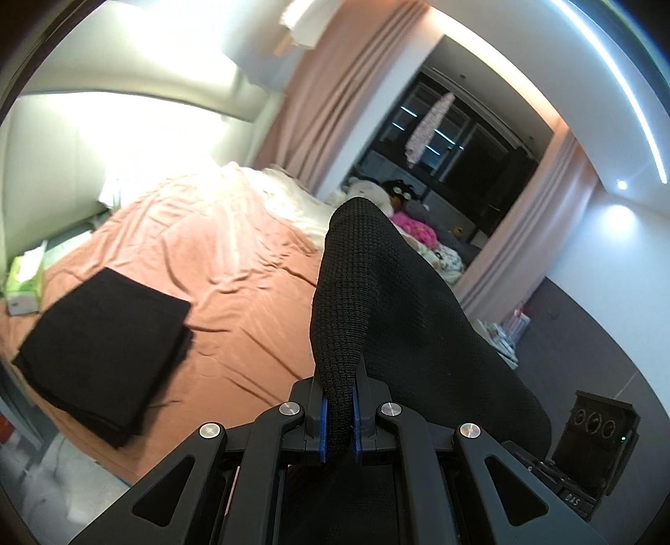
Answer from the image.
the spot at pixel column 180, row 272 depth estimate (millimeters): 551
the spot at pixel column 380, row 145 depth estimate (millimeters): 2250
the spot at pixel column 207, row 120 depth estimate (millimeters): 840
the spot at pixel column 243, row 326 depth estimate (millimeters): 587
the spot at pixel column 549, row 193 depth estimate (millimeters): 1336
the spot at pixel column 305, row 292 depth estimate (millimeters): 834
